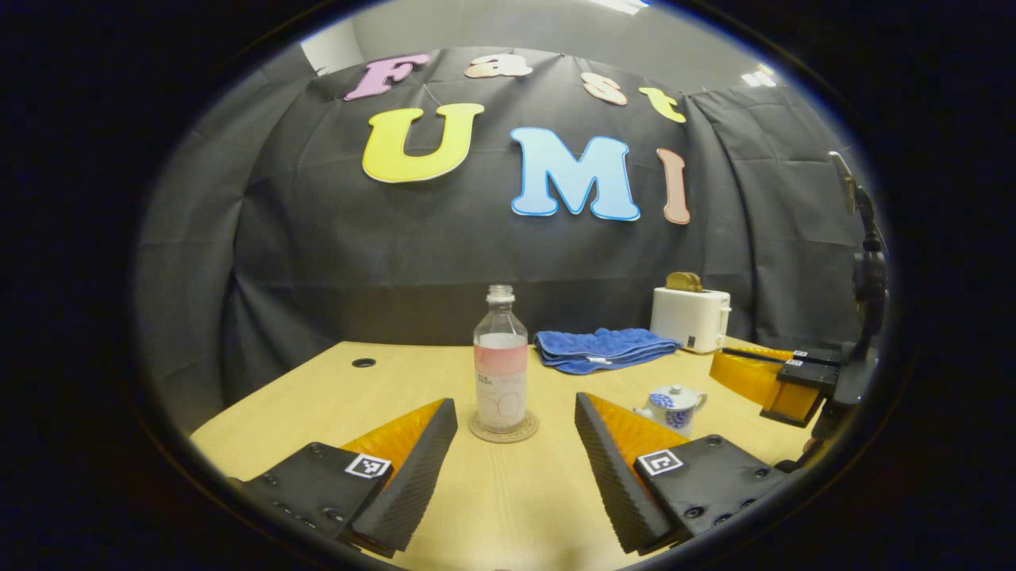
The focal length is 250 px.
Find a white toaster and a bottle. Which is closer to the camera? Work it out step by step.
White toaster: at (689, 312), depth: about 53.1 cm
Bottle: at (498, 334), depth: about 26.6 cm
Comparison: 26.6 < 53.1
Closer to the camera: bottle
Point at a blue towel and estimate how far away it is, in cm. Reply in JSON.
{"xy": [580, 354], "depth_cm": 50.8}
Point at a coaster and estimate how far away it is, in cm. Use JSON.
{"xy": [495, 437], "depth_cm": 27.1}
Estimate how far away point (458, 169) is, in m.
0.579
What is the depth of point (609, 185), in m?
0.614
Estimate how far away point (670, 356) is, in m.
0.515
